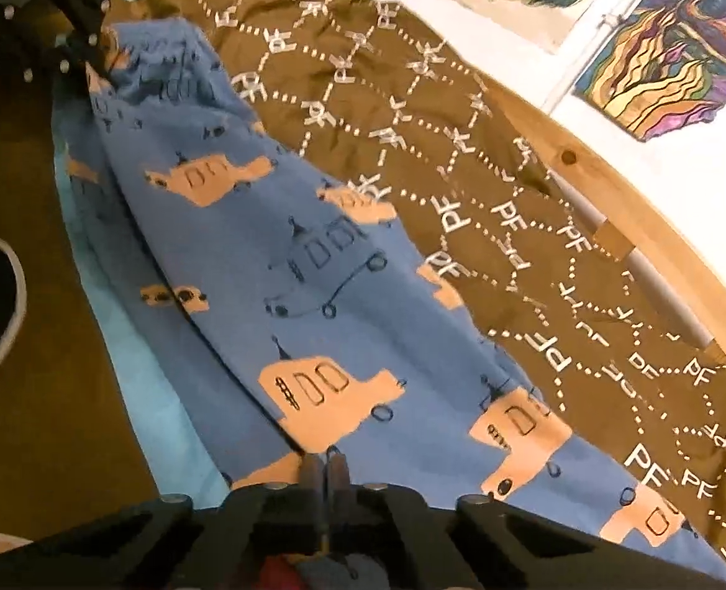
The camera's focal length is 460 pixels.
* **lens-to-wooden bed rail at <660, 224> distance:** 456mm
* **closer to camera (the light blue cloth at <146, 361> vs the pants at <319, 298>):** the light blue cloth
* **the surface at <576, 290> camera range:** 433mm
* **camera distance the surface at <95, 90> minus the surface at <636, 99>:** -248mm
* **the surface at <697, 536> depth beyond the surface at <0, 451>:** 68mm
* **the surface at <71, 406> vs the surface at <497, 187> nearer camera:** the surface at <71, 406>
